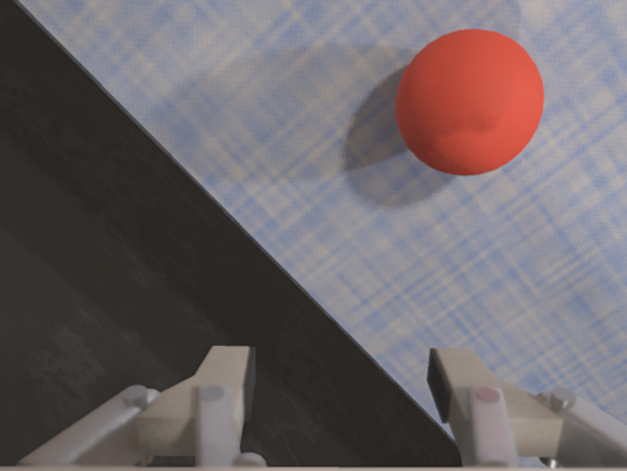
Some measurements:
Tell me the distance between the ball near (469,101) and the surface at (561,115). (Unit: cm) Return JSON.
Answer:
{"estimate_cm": 6.2}
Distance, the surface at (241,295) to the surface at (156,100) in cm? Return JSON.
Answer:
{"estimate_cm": 24.9}
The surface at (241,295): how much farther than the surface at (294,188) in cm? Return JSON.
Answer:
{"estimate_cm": 21.9}
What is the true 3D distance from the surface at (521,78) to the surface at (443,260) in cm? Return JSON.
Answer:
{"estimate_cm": 8.2}
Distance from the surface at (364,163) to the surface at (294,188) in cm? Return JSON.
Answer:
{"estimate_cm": 2.7}
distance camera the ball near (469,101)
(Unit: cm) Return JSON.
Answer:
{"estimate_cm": 14.3}
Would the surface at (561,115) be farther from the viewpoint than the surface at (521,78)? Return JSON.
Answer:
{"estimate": true}
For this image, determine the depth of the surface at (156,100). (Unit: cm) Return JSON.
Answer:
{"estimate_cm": 18.4}
